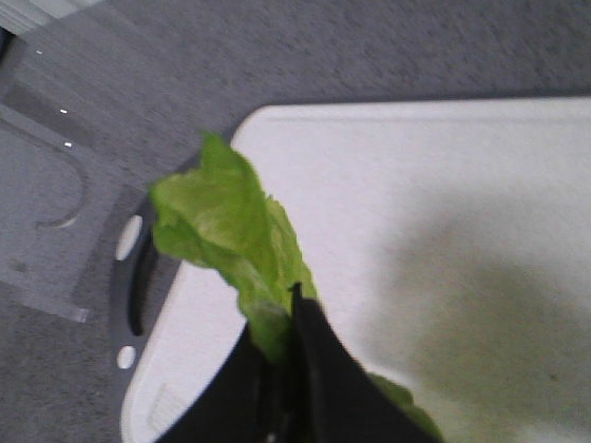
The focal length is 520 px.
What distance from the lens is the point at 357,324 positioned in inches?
9.52

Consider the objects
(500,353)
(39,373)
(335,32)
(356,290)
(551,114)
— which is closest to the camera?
(500,353)

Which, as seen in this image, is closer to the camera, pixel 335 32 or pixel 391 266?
pixel 391 266

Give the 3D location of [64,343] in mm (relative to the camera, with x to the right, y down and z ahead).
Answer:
(-183, 97, 414)

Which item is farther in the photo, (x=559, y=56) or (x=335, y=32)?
(x=335, y=32)

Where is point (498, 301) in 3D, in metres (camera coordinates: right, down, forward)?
(0.077, 0.030, 0.204)

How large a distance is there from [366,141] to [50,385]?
30.9 cm

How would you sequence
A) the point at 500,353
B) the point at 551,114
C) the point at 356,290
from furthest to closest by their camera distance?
the point at 356,290, the point at 551,114, the point at 500,353

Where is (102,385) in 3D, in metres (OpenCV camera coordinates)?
(-0.132, 0.112, 0.359)

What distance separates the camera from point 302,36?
373 millimetres

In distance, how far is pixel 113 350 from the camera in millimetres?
355

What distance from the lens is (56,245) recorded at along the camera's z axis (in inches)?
19.64

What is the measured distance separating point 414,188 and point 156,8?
1.480ft

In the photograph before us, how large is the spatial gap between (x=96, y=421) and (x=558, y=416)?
0.285 meters

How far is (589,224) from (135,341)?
0.271 meters

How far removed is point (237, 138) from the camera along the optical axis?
0.363m

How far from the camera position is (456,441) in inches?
7.64

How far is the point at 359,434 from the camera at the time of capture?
0.068 metres

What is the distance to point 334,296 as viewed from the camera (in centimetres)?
25.8

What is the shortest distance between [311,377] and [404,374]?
146mm

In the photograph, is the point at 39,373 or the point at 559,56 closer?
the point at 559,56

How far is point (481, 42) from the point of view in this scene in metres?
0.267

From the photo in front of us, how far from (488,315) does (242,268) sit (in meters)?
0.133
